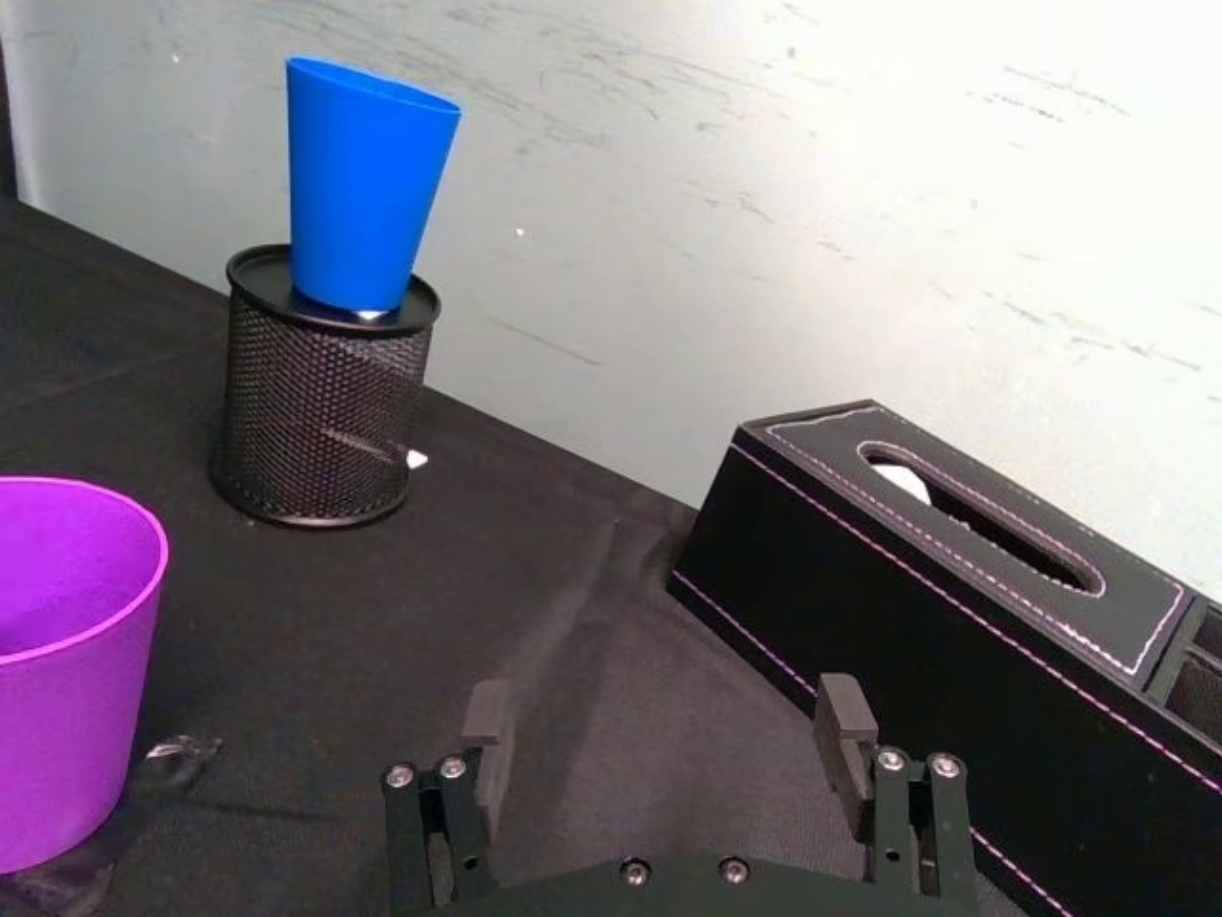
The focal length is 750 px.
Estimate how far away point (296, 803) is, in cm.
22.0
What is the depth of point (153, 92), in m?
0.78
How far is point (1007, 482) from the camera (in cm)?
37.9
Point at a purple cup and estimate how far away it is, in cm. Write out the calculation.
Pixel: (83, 549)
Edges: (84, 484), (84, 839)
Size in pixels = 839 − 484 = 355 px
Physical size ≈ 9.1 cm
Distance from the camera = focal length × physical size ÷ size in pixels = 750 × 9.1 ÷ 355 = 19.2 cm
